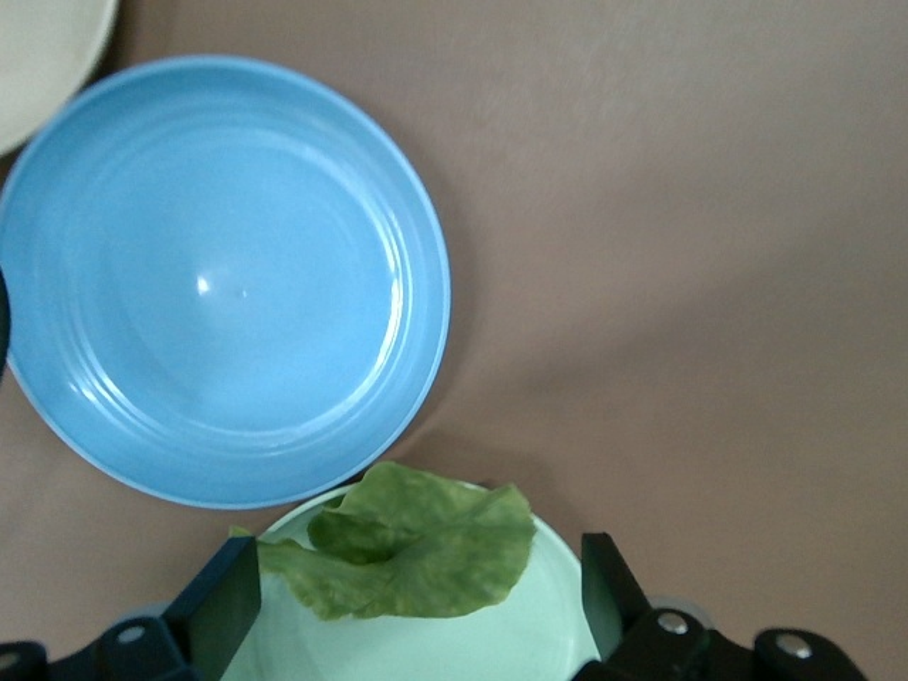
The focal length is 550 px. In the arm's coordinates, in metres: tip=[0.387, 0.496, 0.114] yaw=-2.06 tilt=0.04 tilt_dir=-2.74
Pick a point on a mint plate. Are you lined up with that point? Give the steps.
Mint plate: pixel (468, 646)
Spot straight below the gripper: (426, 426)
Error right in the picture ≈ 0.021 m
Error up in the picture ≈ -0.122 m
Picture right, in the arm's axes = (cos(yaw), sin(yaw)) = (cos(-2.06), sin(-2.06)) = (-0.470, -0.883)
Picture up, in the arm's axes = (-sin(yaw), cos(yaw)) = (0.883, -0.470)
Move = error right * picture right + error up * picture up = 0.021 * (-0.470, -0.883) + (-0.122) * (0.883, -0.470) = (-0.118, 0.039) m
Target = tip + move = (0.387, 0.496) + (-0.118, 0.039) = (0.269, 0.535) m
Length of the move = sqrt((-0.118)^2 + 0.039^2) = 0.124 m
Lined up (within 0.02 m)? 0.124 >= 0.02, so no
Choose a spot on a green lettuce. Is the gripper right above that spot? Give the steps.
Green lettuce: pixel (413, 545)
Spot straight below the gripper: (426, 426)
Error right in the picture ≈ -0.007 m
Error up in the picture ≈ -0.055 m
Picture right, in the arm's axes = (cos(yaw), sin(yaw)) = (cos(-2.06), sin(-2.06)) = (-0.470, -0.883)
Picture up, in the arm's axes = (-sin(yaw), cos(yaw)) = (0.883, -0.470)
Move = error right * picture right + error up * picture up = -0.007 * (-0.470, -0.883) + (-0.055) * (0.883, -0.470) = (-0.045, 0.032) m
Target = tip + move = (0.387, 0.496) + (-0.045, 0.032) = (0.342, 0.528) m
Length of the move = sqrt((-0.045)^2 + 0.032^2) = 0.055 m
Lined up (within 0.02 m)? 0.055 >= 0.02, so no
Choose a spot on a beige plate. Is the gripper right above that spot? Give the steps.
Beige plate: pixel (43, 43)
Spot straight below the gripper: (426, 426)
Error right in the picture ≈ -0.162 m
Error up in the picture ≈ 0.179 m
Picture right, in the arm's axes = (cos(yaw), sin(yaw)) = (cos(-2.06), sin(-2.06)) = (-0.470, -0.883)
Picture up, in the arm's axes = (-sin(yaw), cos(yaw)) = (0.883, -0.470)
Move = error right * picture right + error up * picture up = -0.162 * (-0.470, -0.883) + 0.179 * (0.883, -0.470) = (0.234, 0.059) m
Target = tip + move = (0.387, 0.496) + (0.234, 0.059) = (0.621, 0.555) m
Length of the move = sqrt(0.234^2 + 0.059^2) = 0.241 m
Lined up (within 0.02 m)? 0.241 >= 0.02, so no
